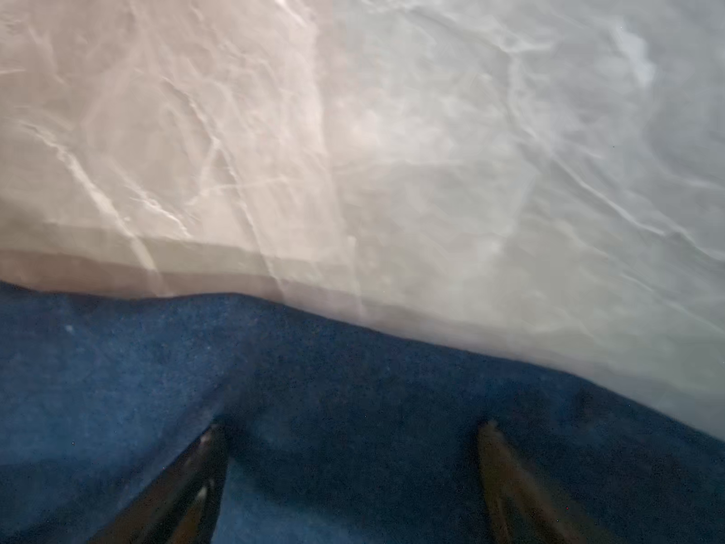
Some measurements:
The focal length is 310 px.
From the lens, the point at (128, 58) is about 144 mm away.
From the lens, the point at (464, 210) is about 112 mm away.
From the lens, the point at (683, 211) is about 100 mm away.
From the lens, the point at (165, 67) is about 140 mm away.
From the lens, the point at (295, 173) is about 124 mm away.
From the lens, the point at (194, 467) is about 76 mm away.
